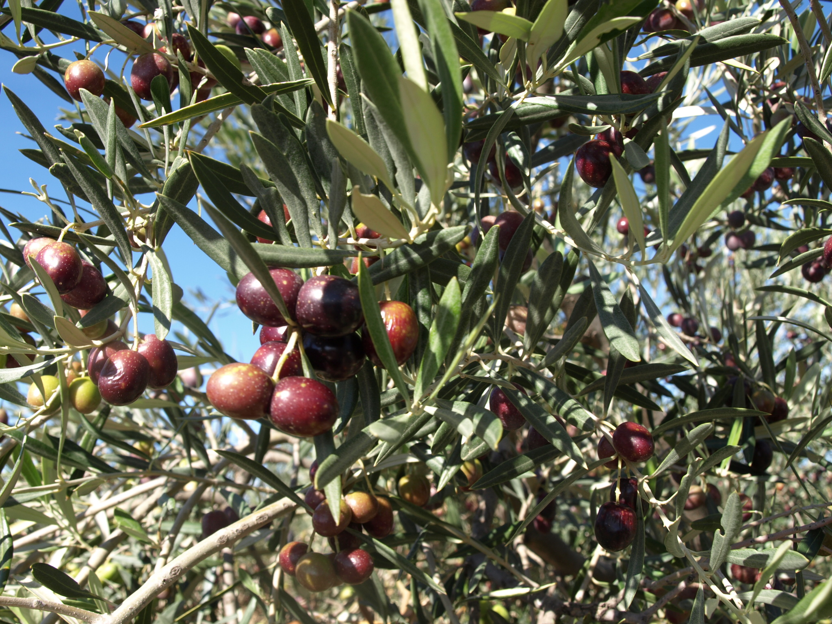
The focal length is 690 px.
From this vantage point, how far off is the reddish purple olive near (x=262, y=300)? I'd estimate 20 cm.
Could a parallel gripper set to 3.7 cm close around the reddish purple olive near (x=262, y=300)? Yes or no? Yes.
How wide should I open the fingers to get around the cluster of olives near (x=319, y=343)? That'd be about 6 cm.
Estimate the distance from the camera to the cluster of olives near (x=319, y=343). Somewhere near 21 cm.
